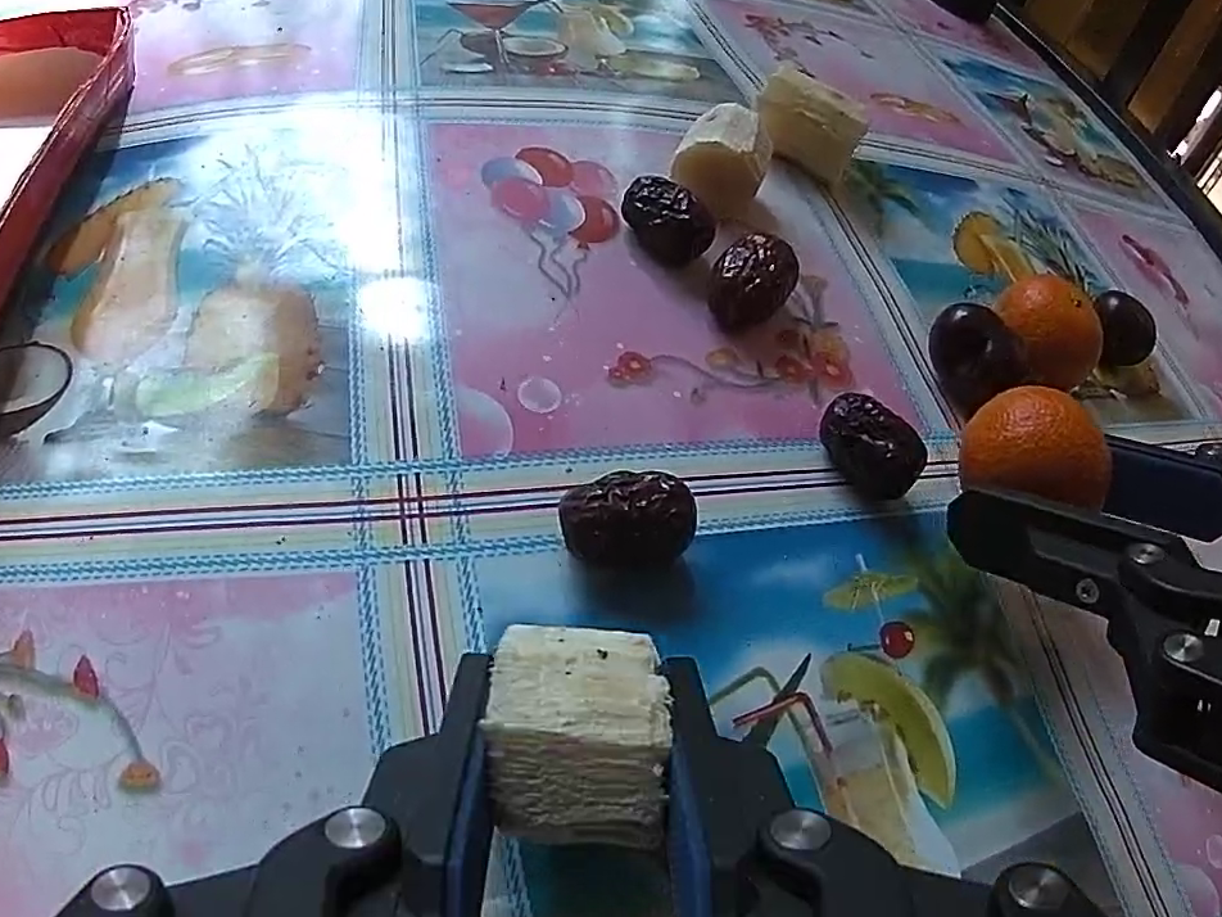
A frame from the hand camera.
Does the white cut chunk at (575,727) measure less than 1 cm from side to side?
No
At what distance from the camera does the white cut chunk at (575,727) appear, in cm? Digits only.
10.0
